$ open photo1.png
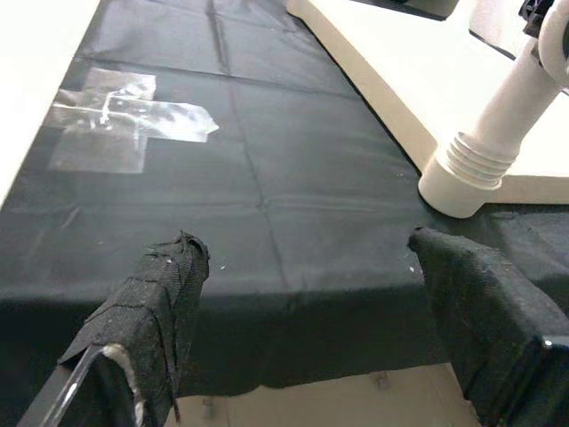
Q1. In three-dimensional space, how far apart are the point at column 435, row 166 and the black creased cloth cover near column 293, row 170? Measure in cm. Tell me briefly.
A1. About 11.8 centimeters, straight-line.

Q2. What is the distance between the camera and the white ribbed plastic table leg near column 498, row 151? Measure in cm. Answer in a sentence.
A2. I'd say 26.8 centimeters.

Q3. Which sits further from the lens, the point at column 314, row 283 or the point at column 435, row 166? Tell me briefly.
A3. The point at column 435, row 166, I'd say.

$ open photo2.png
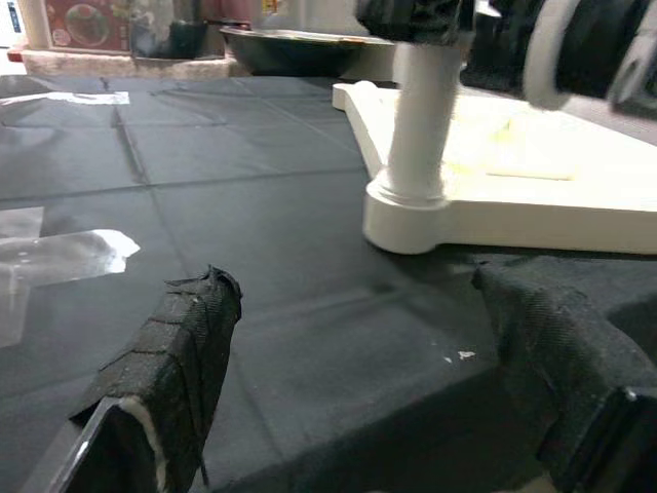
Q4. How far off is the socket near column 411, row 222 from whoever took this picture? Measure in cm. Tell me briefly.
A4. Looks like 26.3 centimeters.

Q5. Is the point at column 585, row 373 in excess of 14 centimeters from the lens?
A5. no

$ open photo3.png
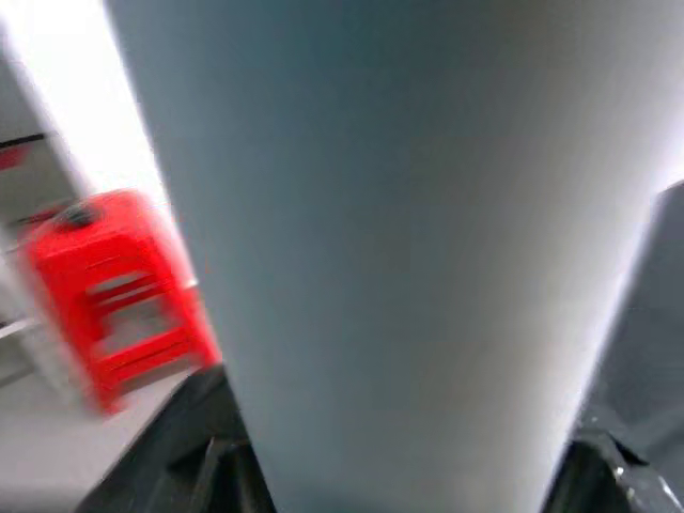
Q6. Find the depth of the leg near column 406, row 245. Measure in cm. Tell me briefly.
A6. Depth: 4.5 centimeters.

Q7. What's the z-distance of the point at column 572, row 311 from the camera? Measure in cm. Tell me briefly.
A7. Estimated at 5.2 centimeters.

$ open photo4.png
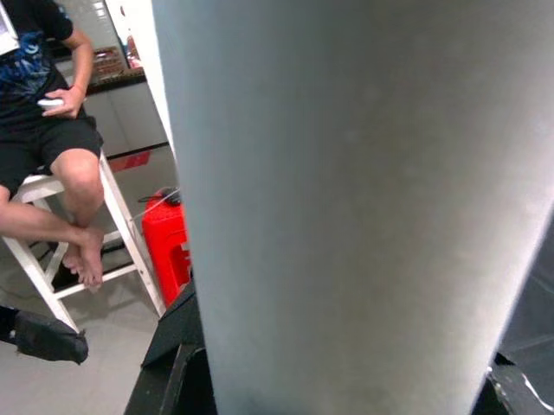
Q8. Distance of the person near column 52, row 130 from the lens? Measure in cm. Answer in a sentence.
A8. Its depth is about 111.9 centimeters.

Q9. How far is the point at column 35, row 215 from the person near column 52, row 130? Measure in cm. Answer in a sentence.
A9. That's roughly 27.7 centimeters.

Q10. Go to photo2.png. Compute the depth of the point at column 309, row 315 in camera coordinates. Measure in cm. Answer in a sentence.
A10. Its depth is about 22.3 centimeters.

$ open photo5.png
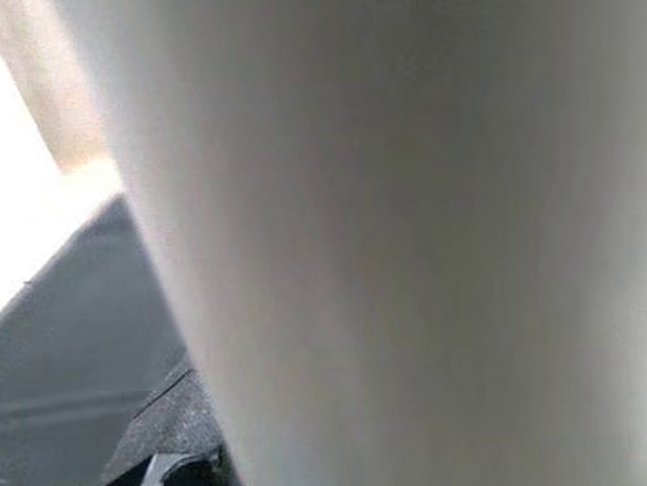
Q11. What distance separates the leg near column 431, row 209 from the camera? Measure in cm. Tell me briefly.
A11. 4.3 centimeters.

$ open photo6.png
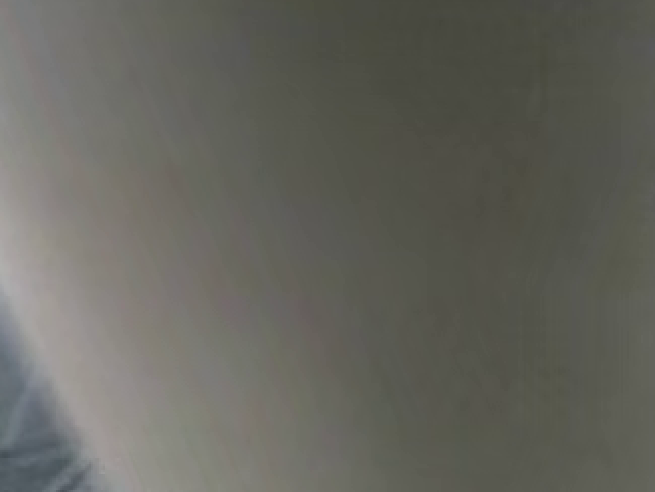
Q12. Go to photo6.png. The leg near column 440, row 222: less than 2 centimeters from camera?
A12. no

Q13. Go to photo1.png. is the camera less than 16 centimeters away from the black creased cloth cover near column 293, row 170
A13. no

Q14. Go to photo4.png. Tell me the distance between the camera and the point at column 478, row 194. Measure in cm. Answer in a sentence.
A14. It's 4.2 centimeters away.

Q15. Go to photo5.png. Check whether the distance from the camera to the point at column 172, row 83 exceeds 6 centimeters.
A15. no

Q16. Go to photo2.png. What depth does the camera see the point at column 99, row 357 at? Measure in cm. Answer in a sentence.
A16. I'd say 18.1 centimeters.

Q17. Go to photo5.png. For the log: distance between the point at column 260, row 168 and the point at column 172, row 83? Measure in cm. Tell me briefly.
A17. Roughly 0.9 centimeters.

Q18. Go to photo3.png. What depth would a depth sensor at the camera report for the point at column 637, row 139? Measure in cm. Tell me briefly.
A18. About 4.3 centimeters.

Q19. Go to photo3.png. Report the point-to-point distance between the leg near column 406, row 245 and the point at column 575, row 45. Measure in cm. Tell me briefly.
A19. About 2.3 centimeters.

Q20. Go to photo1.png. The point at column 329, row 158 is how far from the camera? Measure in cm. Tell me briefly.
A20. Estimated at 33.0 centimeters.

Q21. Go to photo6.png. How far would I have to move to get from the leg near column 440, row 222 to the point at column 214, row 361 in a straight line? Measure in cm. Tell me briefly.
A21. 1.7 centimeters

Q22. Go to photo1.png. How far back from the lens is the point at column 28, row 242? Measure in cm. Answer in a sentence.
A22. It's about 19.0 centimeters away.

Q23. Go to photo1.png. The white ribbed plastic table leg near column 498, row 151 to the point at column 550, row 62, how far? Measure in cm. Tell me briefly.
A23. Just about 7.1 centimeters.

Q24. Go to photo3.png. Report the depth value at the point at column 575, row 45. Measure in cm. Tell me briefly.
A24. 3.8 centimeters from the camera.

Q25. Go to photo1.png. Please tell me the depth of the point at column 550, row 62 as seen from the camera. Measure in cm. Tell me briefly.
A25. 21.1 centimeters.

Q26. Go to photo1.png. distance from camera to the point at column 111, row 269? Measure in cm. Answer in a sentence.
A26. It's 19.3 centimeters away.

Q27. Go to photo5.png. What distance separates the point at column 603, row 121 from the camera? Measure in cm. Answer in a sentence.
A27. It's 4.1 centimeters away.

